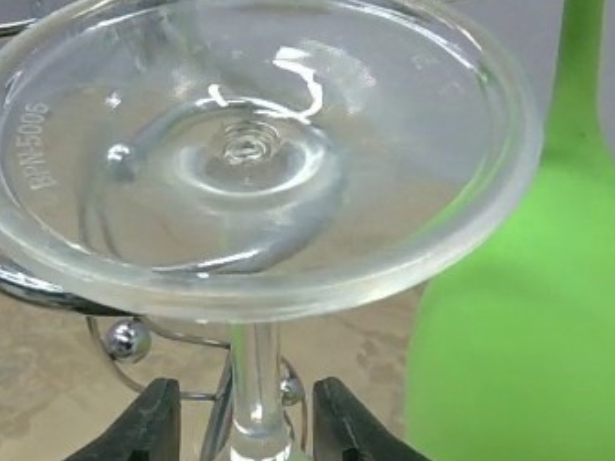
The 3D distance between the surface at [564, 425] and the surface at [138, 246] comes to 0.132 m.
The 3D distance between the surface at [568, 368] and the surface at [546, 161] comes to 0.049 m.
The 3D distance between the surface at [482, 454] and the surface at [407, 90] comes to 0.123 m.
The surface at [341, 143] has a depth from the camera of 0.089 m.
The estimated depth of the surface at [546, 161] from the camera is 0.178 m.
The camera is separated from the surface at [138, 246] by 0.078 m.
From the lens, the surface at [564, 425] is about 0.173 m away.
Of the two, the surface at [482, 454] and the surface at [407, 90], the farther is the surface at [482, 454].
